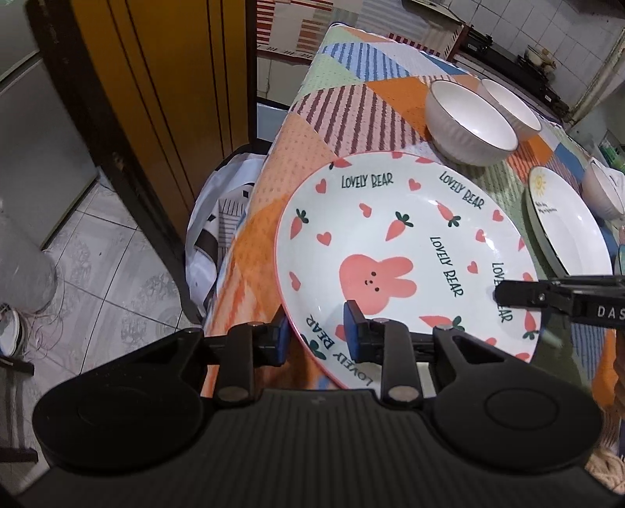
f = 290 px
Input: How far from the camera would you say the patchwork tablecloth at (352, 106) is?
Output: The patchwork tablecloth at (352, 106) sits 30.4 centimetres from the camera.
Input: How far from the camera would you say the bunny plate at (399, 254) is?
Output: The bunny plate at (399, 254) sits 20.2 centimetres from the camera.
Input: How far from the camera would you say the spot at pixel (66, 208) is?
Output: The spot at pixel (66, 208) sits 92.0 centimetres from the camera.
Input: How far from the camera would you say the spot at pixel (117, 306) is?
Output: The spot at pixel (117, 306) sits 82.8 centimetres from the camera.
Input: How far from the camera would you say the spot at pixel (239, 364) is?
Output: The spot at pixel (239, 364) sits 7.4 centimetres from the camera.
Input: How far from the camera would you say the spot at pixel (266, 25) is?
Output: The spot at pixel (266, 25) sits 102.7 centimetres from the camera.
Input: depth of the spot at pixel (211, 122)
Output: From the lens, the spot at pixel (211, 122) is about 46.5 centimetres away.
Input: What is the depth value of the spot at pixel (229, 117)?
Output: From the viewpoint of this photo, the spot at pixel (229, 117) is 50.9 centimetres away.
